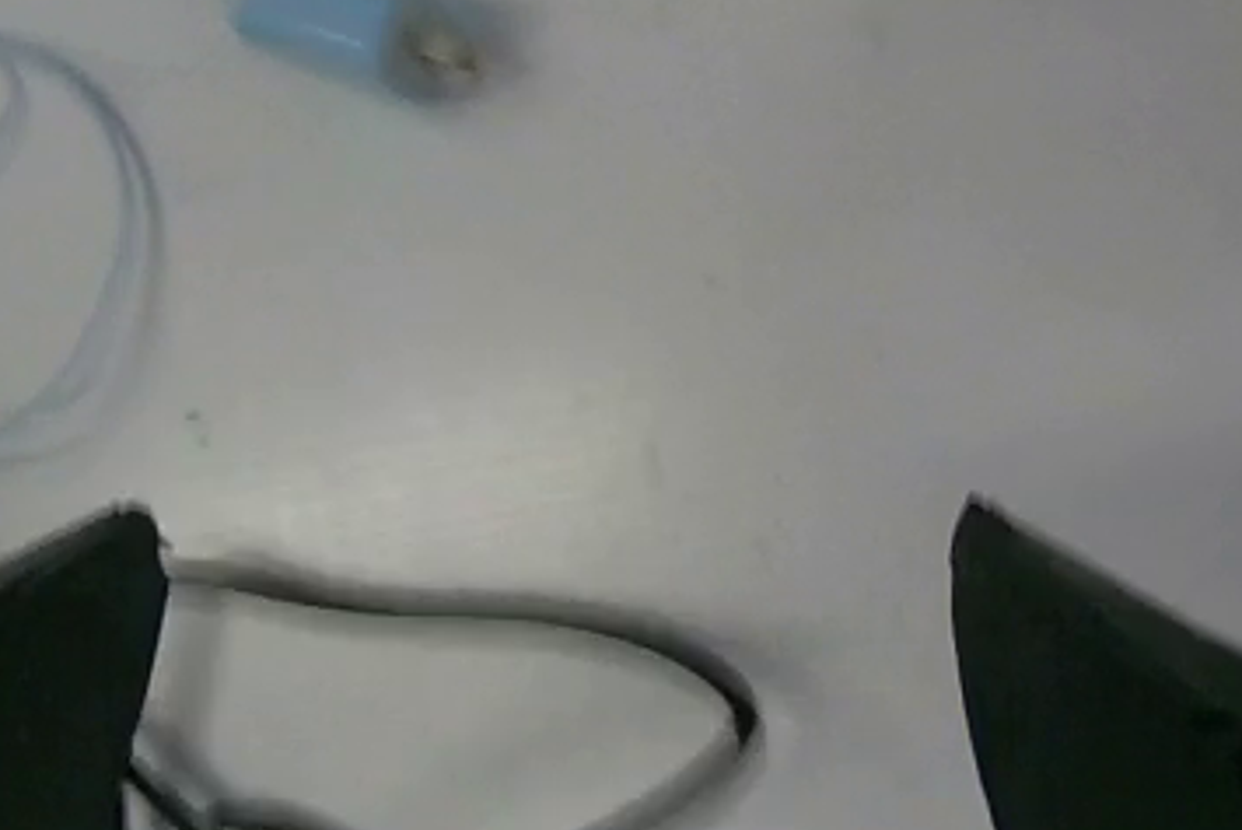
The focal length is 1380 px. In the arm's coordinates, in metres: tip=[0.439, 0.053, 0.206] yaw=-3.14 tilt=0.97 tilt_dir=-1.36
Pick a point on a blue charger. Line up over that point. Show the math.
Blue charger: pixel (344, 12)
Going straight down, the gripper lands at: (815, 500)
Error right in the image ≈ -0.104 m
Error up in the image ≈ 0.116 m
Image right, in the arm's axes = (cos(yaw), sin(yaw)) = (cos(-3.14), sin(-3.14)) = (-1.000, -0.002)
Image up, in the arm's axes = (-sin(yaw), cos(yaw)) = (0.002, -1.000)
Move = error right · image right + error up · image up = -0.104 · (-1.000, -0.002) + 0.116 · (0.002, -1.000) = (0.104, -0.116) m
Target = tip + move = (0.439, 0.053) + (0.104, -0.116) = (0.543, -0.063) m
Distance to move = √(0.104² + (-0.116)²) = 0.156 m
Lined up before the move (within 0.02 m)? 0.156 ≥ 0.02, so no
